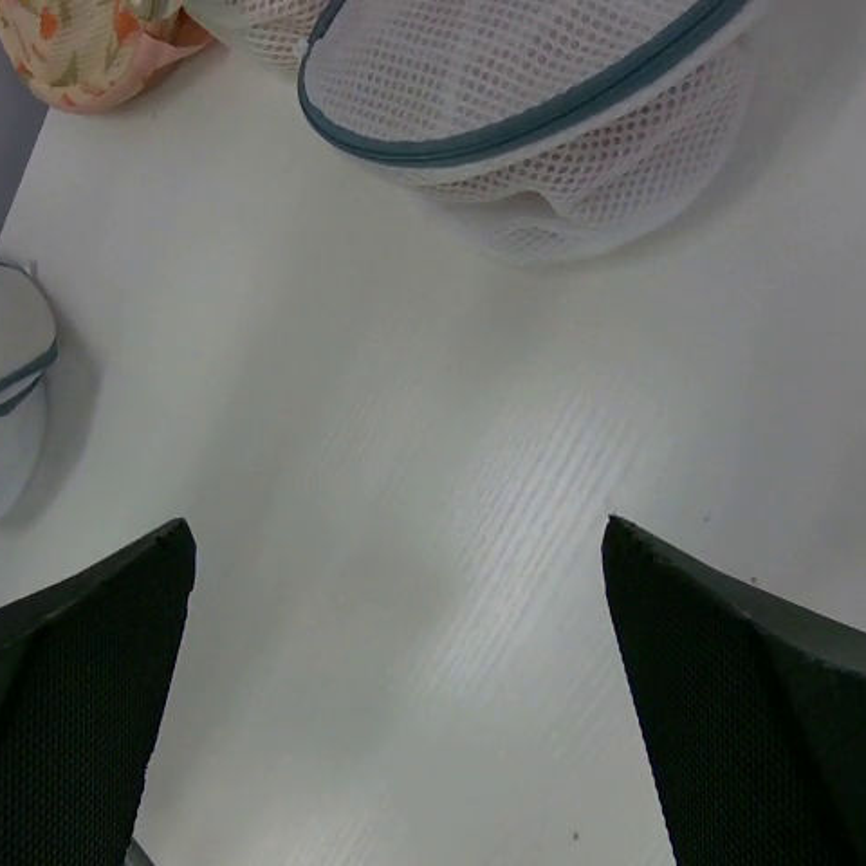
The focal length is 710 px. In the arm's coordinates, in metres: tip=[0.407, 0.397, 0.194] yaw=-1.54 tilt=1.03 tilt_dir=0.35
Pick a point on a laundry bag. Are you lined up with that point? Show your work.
Laundry bag: at (558, 127)
Going straight down, the gripper lands at: (590, 511)
Gap right in the picture ≈ 0.020 m, after correcting for the viewing angle (in raw pixels, the point is left of the landing spot)
Gap up in the picture ≈ 0.116 m
Picture right, in the arm's axes = (cos(yaw), sin(yaw)) = (cos(-1.54), sin(-1.54)) = (0.031, -1.000)
Picture up, in the arm's axes = (-sin(yaw), cos(yaw)) = (1.000, 0.031)
Move = gap right * picture right + gap up * picture up = 0.020 * (0.031, -1.000) + 0.116 * (1.000, 0.031) = (0.117, -0.016) m
New position = tip + move = (0.407, 0.397) + (0.117, -0.016) = (0.524, 0.381) m
Distance to move = sqrt(0.117^2 + (-0.016)^2) = 0.118 m
Lined up (within 0.02 m)? 0.118 >= 0.02, so no
